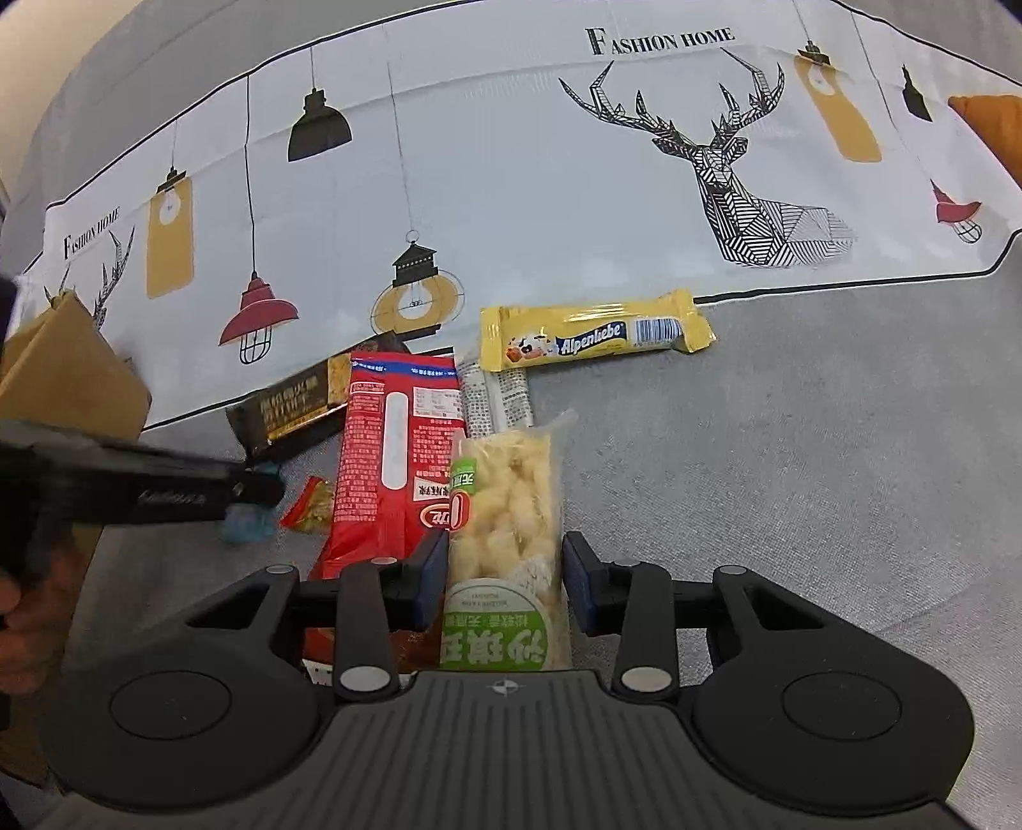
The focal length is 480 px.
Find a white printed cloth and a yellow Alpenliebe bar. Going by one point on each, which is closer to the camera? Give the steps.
White printed cloth: at (511, 179), depth: about 30.7 cm
Yellow Alpenliebe bar: at (593, 336), depth: about 23.8 cm
Depths: 23.8 < 30.7
Closer to the camera: yellow Alpenliebe bar
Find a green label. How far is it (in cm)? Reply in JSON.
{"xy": [495, 636], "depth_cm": 11.3}
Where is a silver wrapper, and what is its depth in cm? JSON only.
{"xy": [498, 390], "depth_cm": 24.8}
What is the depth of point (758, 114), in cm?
28.0
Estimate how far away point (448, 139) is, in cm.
31.0
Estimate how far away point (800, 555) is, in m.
0.158
